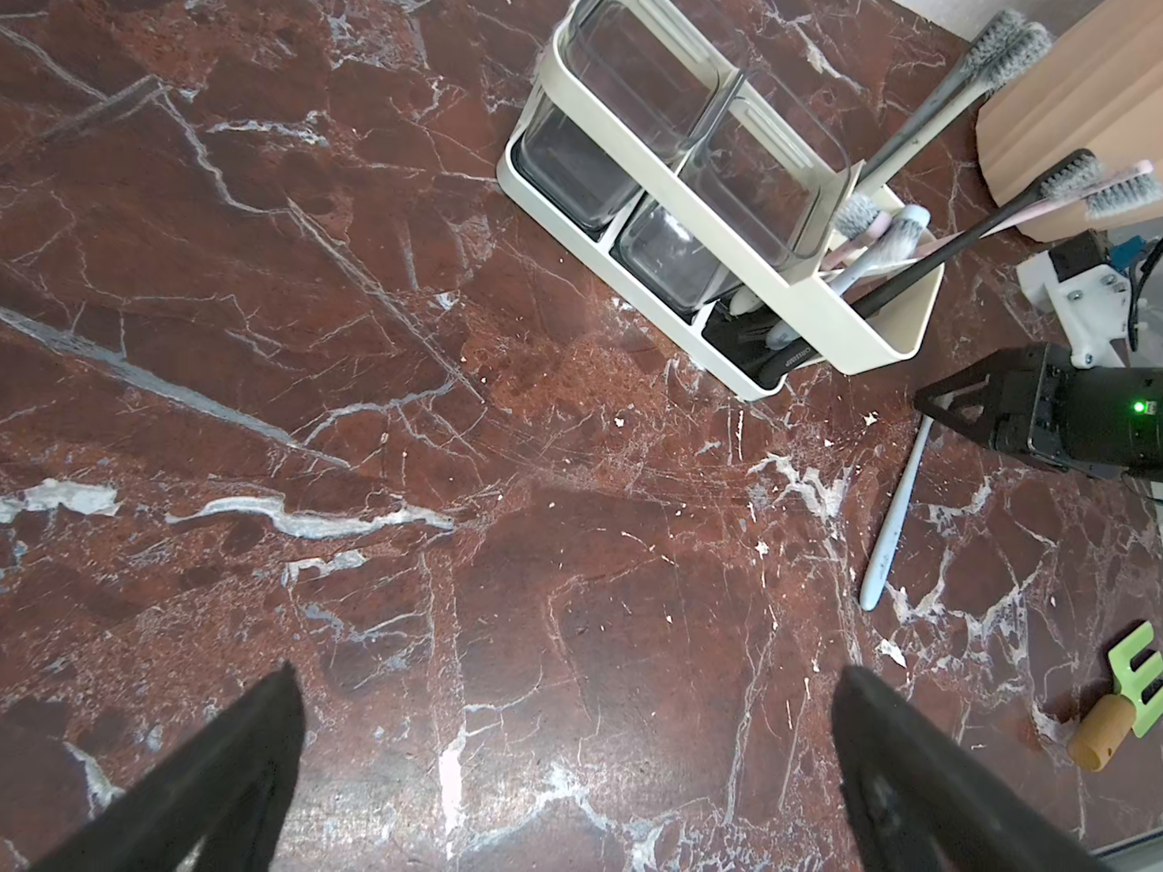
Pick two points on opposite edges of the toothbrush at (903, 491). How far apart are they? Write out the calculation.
True span ~ 15.9 cm
Edges: (864, 610), (928, 418)
Span in pixels = sqrt((928 - 864)**2 + (610 - 418)**2) = 202 px
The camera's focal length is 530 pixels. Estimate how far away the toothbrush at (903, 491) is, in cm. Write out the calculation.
Depth = focal length * true span / span in pixels = 530 * 15.9 / 202 = 41.7 cm
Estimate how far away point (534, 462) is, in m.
0.303
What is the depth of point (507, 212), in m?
0.322
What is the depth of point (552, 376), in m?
0.316
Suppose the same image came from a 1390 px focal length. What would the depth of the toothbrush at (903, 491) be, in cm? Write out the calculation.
Depth = focal length * true span / span in pixels = 1390 * 15.9 / 202 = 109.4 cm
